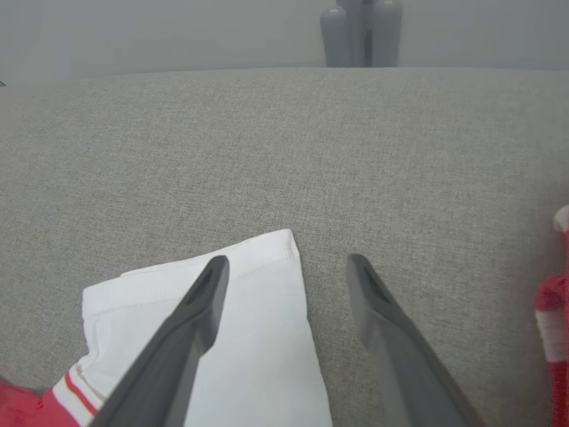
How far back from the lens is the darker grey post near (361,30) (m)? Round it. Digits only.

0.44

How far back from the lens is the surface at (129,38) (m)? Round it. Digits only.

0.55

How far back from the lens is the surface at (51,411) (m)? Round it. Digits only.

0.14

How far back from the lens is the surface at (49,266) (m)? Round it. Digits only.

0.19

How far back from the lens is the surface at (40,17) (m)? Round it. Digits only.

0.55

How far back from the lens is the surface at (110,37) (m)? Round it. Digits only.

0.55

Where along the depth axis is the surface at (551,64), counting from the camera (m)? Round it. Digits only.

0.41

